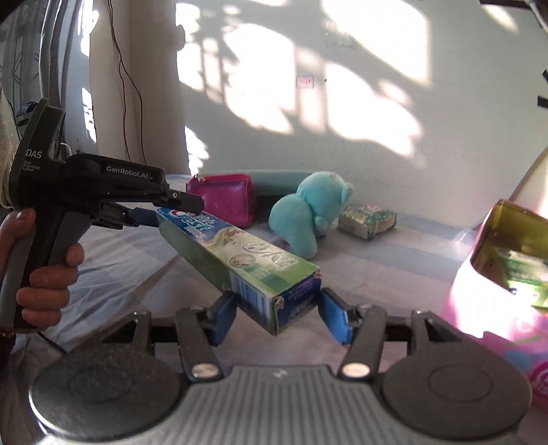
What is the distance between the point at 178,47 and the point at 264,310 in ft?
2.128

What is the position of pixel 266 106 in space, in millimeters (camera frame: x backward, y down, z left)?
(-448, -249, 29)

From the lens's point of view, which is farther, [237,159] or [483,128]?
[237,159]

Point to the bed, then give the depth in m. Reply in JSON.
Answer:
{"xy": [376, 259], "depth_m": 0.278}

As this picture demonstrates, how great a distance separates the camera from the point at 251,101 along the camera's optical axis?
1.500 feet

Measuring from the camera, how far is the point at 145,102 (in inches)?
23.49

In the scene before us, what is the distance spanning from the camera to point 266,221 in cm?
36.6

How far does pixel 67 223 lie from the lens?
0.472 feet

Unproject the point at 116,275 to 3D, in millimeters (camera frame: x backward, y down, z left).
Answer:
(-256, 47, 195)

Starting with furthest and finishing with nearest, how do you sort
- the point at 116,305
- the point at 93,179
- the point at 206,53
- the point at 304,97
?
the point at 206,53 → the point at 304,97 → the point at 116,305 → the point at 93,179

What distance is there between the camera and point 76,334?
17.1cm

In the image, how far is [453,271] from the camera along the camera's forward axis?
24.9cm

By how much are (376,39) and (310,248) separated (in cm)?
34.5

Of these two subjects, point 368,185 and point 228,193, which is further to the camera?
point 368,185

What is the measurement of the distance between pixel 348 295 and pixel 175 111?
603mm

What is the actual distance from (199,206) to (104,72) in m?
0.682

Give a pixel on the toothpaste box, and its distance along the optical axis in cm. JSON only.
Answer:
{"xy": [236, 259], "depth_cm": 13.6}

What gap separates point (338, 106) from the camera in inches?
15.11

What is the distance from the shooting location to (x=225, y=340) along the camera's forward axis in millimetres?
186
